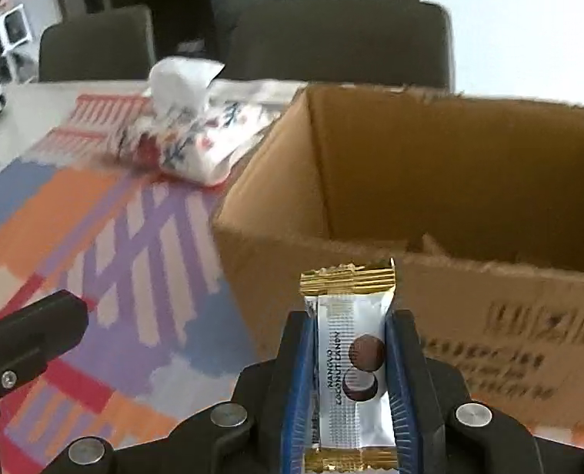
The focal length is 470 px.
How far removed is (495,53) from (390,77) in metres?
0.786

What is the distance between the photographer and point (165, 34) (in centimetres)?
243.8

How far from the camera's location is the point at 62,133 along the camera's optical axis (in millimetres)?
717

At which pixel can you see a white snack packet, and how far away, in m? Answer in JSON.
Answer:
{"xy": [348, 387], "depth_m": 0.110}

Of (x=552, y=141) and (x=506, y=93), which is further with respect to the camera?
(x=506, y=93)

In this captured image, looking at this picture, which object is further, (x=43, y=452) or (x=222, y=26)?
(x=222, y=26)

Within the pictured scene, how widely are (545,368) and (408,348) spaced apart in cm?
15.6

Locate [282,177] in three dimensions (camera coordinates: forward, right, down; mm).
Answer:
(304, -6, -38)

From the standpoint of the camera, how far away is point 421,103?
291mm

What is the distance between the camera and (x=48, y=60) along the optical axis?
1.007 m

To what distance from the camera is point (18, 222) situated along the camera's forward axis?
1.760 ft

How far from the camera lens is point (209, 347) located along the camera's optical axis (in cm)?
35.8

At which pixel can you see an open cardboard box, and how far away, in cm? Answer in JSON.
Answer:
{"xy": [565, 345], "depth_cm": 19.0}

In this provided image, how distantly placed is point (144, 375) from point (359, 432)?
279mm

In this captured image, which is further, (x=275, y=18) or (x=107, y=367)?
(x=275, y=18)

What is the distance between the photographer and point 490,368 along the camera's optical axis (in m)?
0.225

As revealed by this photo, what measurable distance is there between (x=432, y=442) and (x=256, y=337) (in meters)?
0.224

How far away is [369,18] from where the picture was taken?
659mm

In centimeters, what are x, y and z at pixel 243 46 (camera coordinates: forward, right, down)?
(75.3, -8.7, -31.8)
